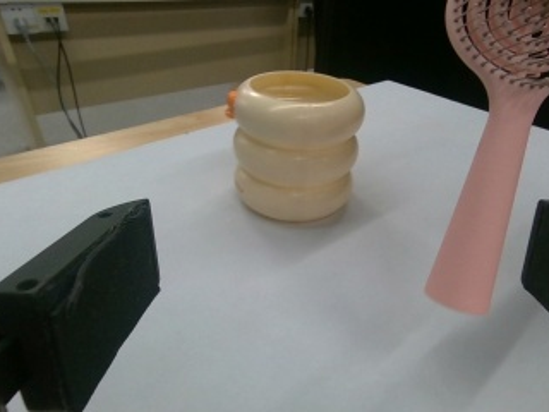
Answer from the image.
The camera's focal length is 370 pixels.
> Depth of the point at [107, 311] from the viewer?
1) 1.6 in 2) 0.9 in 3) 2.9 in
3
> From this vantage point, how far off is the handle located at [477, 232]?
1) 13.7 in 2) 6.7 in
2
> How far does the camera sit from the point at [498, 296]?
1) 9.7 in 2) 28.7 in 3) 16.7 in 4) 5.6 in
1
